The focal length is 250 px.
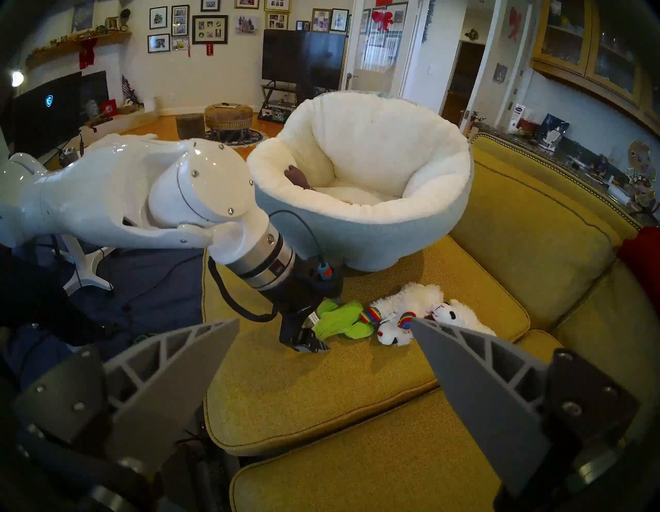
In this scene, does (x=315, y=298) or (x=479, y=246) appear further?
(x=479, y=246)

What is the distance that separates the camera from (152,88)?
11.778 feet

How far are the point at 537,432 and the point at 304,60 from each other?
15.791 ft

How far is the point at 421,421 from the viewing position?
34.1cm

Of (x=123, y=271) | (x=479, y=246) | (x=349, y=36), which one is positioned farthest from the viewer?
(x=349, y=36)

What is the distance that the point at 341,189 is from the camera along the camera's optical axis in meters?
0.67

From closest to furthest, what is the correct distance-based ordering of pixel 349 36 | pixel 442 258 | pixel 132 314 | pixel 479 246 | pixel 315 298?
pixel 315 298 → pixel 442 258 → pixel 479 246 → pixel 132 314 → pixel 349 36

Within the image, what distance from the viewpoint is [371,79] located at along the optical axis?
309.8 cm

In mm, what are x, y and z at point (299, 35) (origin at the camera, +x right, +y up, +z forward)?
(-412, 3445, 3498)

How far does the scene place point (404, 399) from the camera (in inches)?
15.80

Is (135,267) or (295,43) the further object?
(295,43)

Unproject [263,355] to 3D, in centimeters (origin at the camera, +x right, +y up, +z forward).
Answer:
(-10.1, -16.5, 39.7)

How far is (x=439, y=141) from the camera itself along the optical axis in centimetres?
49.8

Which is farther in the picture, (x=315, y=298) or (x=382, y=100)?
(x=382, y=100)

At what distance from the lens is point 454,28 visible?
101.26 inches

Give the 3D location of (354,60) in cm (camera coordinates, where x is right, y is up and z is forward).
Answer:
(39.3, 257.7, 305.4)

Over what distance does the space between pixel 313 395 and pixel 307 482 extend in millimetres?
118

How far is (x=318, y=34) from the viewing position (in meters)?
3.41

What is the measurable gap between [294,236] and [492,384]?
15.78 inches

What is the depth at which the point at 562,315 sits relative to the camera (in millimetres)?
520

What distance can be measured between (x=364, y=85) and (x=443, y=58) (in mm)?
1106

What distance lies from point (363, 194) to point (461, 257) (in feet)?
1.02

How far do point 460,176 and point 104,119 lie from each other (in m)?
4.81
